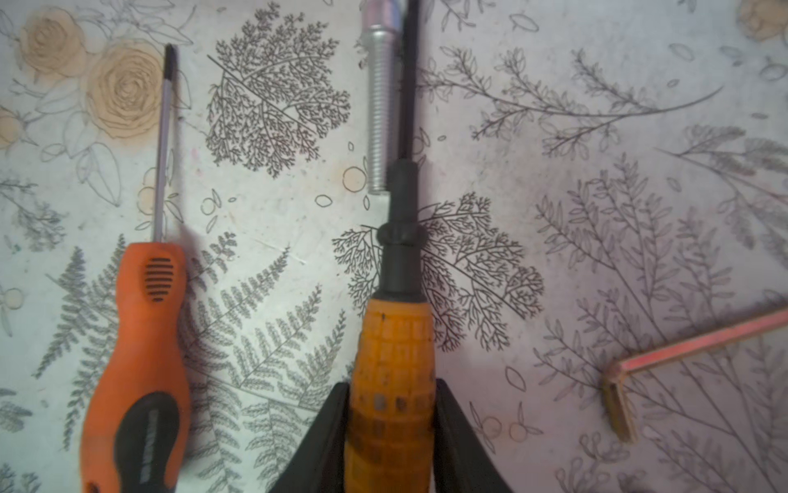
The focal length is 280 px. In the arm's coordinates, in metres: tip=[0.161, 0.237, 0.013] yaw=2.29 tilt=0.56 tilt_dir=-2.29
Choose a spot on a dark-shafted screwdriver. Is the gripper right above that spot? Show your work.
Dark-shafted screwdriver: pixel (395, 342)
Where the gripper would land: (386, 397)
Gap right in the image: about 0.004 m
Gap up in the image: about 0.021 m
Image right, in the arm's axes = (cos(yaw), sin(yaw)) = (cos(2.29), sin(2.29)) = (-0.659, 0.752)
Image up, in the arm's axes = (-sin(yaw), cos(yaw)) = (-0.752, -0.659)
Move = gap right * image right + gap up * image up = 0.004 * (-0.659, 0.752) + 0.021 * (-0.752, -0.659) = (-0.018, -0.011) m
Goal = tip + move = (0.161, 0.237) + (-0.018, -0.011) = (0.143, 0.226) m
Length of the move = sqrt((-0.018)^2 + (-0.011)^2) = 0.021 m
Lined up (within 0.02 m)? 0.021 >= 0.02, so no
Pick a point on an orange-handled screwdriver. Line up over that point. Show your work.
Orange-handled screwdriver: pixel (141, 342)
Where the gripper would land: (386, 397)
Gap right in the image: about -0.081 m
Gap up in the image: about 0.019 m
Image right, in the arm's axes = (cos(yaw), sin(yaw)) = (cos(2.29), sin(2.29)) = (-0.659, 0.752)
Image up, in the arm's axes = (-sin(yaw), cos(yaw)) = (-0.752, -0.659)
Move = gap right * image right + gap up * image up = -0.081 * (-0.659, 0.752) + 0.019 * (-0.752, -0.659) = (0.039, -0.073) m
Goal = tip + move = (0.161, 0.237) + (0.039, -0.073) = (0.200, 0.164) m
Length of the move = sqrt(0.039^2 + (-0.073)^2) = 0.083 m
Lined up already (within 0.02 m)? 0.083 >= 0.02, so no
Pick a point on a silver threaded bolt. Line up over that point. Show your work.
Silver threaded bolt: pixel (380, 107)
Where the gripper would land: (386, 397)
Gap right in the image: about -0.002 m
Gap up in the image: about 0.096 m
Image right, in the arm's axes = (cos(yaw), sin(yaw)) = (cos(2.29), sin(2.29)) = (-0.659, 0.752)
Image up, in the arm's axes = (-sin(yaw), cos(yaw)) = (-0.752, -0.659)
Move = gap right * image right + gap up * image up = -0.002 * (-0.659, 0.752) + 0.096 * (-0.752, -0.659) = (-0.071, -0.065) m
Goal = tip + move = (0.161, 0.237) + (-0.071, -0.065) = (0.090, 0.172) m
Length of the move = sqrt((-0.071)^2 + (-0.065)^2) = 0.096 m
Lined up already (within 0.02 m)? 0.096 >= 0.02, so no
